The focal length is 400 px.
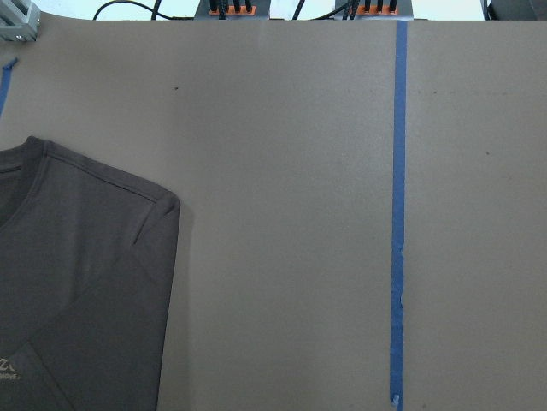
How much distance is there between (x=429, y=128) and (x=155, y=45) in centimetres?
28.4

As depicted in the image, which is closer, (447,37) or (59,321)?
(59,321)

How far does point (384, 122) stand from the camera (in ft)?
1.191

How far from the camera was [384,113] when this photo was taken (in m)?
0.365

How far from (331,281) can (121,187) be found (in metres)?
0.210

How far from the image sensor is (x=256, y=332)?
0.327 m

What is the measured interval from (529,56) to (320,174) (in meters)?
0.226

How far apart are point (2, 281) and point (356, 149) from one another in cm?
34.4

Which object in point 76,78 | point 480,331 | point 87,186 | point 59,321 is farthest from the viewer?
point 76,78

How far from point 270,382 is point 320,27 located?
13.03 inches

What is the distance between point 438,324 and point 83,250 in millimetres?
312

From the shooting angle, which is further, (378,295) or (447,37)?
(447,37)

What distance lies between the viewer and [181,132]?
1.248ft

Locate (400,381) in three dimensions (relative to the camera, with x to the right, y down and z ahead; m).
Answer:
(0.098, 0.138, 0.307)

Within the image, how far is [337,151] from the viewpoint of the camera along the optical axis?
1.182ft

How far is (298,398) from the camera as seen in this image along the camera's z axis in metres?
0.311

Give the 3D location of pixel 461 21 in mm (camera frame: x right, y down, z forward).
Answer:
(181, -176, 381)

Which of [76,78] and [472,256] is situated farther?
[76,78]

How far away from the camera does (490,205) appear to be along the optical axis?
1.101ft

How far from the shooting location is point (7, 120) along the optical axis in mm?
401

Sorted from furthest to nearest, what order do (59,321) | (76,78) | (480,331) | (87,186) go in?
(76,78), (87,186), (59,321), (480,331)

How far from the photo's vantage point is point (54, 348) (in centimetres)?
33.7

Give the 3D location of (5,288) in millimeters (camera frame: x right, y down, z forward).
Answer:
(-243, 77, 356)
